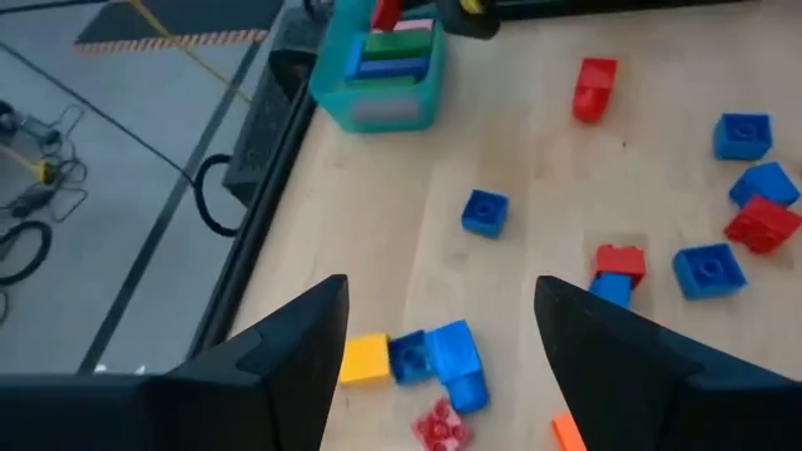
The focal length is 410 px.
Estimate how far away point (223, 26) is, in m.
2.279
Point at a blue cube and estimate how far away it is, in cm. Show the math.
Pixel: (708, 271)
Endpoints: (705, 245), (713, 296)
Size in the image = sqrt((713 - 705)**2 + (296 - 245)**2) = 52 px
Actual size ~ 3.6 cm
Distance from the camera = focal length * actual size / size in the image = 410 * 3.6 / 52 = 28.4 cm
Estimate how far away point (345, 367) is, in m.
0.299
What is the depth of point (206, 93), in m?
2.027
